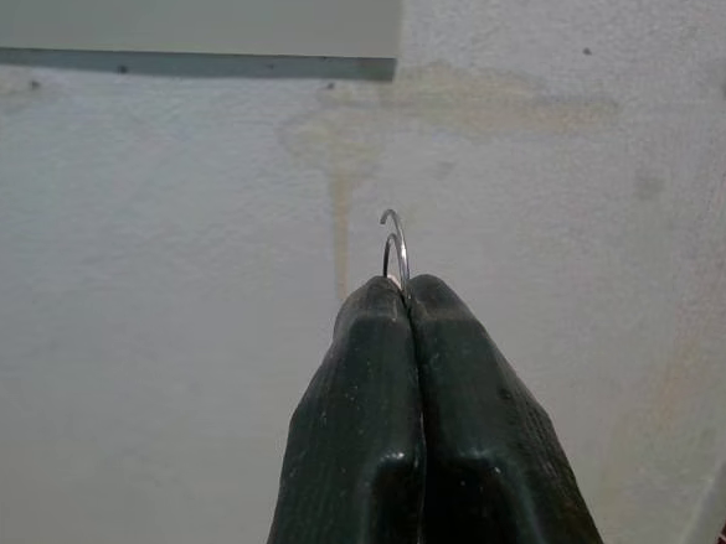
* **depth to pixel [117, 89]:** 11 inches
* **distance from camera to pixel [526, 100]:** 11 inches
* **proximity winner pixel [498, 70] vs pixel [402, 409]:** pixel [402, 409]
